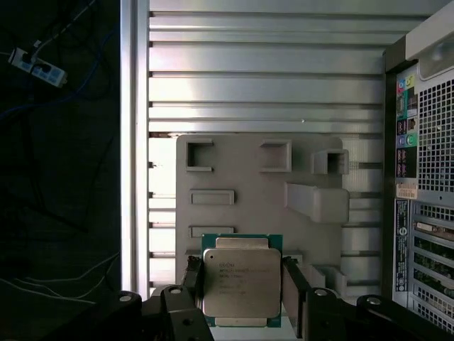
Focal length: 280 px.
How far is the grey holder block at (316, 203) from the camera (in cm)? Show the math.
Physical size ≈ 2.7 cm
Edges: (315, 220), (318, 187)
Size in the image = √((318 − 315)² + (220 − 187)²) = 33 px
Distance = focal length × physical size / size in the image = 280 × 2.7 / 33 = 22.9 cm
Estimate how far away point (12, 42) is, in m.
1.170
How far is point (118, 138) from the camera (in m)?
1.180
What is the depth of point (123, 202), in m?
0.365
